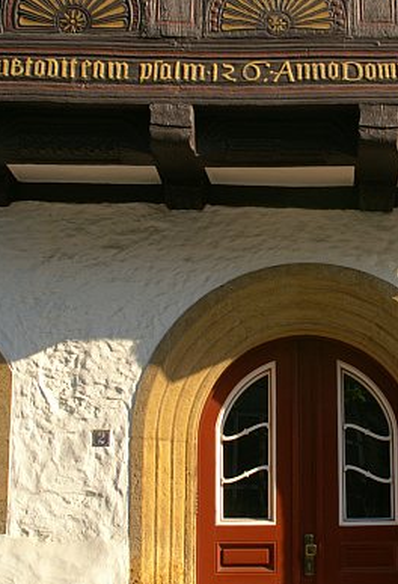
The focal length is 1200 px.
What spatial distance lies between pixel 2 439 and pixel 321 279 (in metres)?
2.20

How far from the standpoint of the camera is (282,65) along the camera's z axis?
22.7ft

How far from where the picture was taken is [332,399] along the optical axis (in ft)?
26.2

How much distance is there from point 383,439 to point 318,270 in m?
1.24

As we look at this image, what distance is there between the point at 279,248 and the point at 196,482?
1.59 m

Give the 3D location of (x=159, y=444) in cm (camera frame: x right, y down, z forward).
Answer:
(-24, 94, 754)

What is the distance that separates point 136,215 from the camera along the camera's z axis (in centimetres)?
776

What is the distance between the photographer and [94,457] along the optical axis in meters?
7.48

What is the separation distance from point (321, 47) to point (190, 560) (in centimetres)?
328

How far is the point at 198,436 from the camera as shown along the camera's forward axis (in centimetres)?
789

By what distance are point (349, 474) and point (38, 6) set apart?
3.55m

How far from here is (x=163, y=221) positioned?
776cm

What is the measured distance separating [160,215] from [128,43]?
124 centimetres

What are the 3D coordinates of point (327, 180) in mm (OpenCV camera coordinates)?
(826, -716, 7650)

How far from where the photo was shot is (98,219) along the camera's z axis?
7759mm

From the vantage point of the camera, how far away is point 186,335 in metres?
7.59

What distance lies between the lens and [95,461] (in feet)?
24.5

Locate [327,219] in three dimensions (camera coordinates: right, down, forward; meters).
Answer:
(0.83, -0.47, 7.73)
